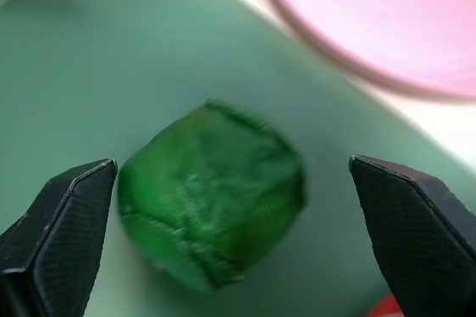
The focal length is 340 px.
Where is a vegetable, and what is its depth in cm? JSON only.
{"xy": [211, 190], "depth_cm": 9.1}
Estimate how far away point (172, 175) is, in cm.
9.3
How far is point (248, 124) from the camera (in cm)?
10.5
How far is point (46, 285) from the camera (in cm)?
6.0
